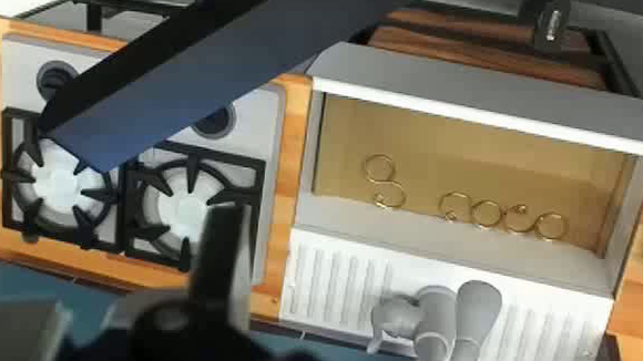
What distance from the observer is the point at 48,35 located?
0.862 meters

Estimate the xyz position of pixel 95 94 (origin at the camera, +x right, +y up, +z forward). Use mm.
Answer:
(-101, 39, 367)

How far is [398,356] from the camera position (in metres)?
0.907

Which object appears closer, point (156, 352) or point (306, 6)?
point (156, 352)

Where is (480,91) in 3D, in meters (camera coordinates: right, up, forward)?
(0.169, 0.095, 0.855)

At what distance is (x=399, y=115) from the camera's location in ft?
2.927

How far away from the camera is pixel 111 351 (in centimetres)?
11.4

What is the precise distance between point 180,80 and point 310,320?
61.1 cm

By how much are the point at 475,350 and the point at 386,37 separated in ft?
1.404

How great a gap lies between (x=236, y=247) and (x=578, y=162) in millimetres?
784

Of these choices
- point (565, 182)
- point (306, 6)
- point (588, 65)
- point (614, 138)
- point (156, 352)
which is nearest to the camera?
point (156, 352)

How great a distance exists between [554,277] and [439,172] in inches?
6.60

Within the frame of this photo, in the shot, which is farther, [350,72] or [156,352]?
[350,72]

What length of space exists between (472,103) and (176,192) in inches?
12.83

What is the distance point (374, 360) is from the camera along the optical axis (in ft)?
2.936

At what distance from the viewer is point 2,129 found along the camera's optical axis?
901 mm

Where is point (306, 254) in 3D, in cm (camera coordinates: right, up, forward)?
(-1.6, -8.0, 89.4)

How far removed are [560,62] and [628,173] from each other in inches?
10.12

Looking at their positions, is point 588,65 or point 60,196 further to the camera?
point 588,65

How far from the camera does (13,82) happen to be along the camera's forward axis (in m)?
0.876

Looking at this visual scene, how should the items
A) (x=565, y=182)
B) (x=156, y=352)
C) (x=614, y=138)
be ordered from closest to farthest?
(x=156, y=352) → (x=614, y=138) → (x=565, y=182)

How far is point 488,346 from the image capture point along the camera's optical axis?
2.928 feet

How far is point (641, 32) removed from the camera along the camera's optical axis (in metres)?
1.288
